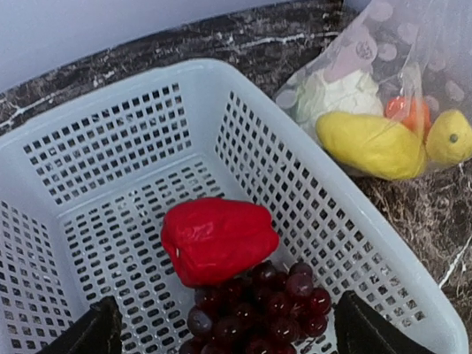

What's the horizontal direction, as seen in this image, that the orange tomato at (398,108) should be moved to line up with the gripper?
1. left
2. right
1
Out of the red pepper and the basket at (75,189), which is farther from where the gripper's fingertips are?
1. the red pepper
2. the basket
2
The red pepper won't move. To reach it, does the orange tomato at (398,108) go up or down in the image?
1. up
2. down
2
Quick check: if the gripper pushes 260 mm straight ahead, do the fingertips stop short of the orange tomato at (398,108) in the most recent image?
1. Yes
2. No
2
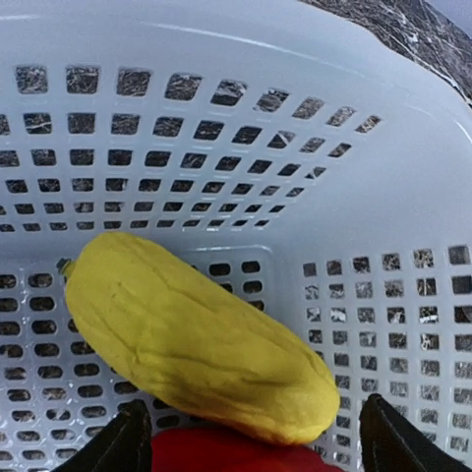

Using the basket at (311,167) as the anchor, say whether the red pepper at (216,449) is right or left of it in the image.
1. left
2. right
1
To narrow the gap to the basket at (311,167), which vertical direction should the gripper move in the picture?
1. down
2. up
2
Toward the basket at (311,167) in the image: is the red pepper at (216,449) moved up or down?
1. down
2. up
2
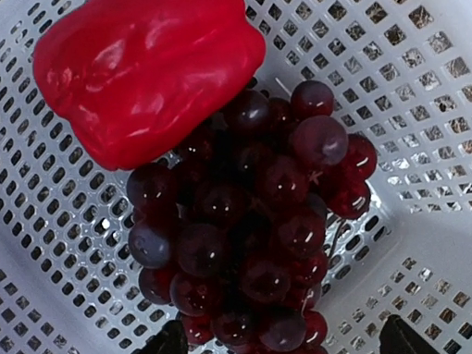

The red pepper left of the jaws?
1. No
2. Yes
2
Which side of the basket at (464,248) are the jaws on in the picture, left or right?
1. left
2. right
1
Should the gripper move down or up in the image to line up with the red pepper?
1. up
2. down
1
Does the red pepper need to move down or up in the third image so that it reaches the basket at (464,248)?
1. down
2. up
1
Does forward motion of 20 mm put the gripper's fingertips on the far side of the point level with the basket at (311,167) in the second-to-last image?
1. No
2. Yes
1
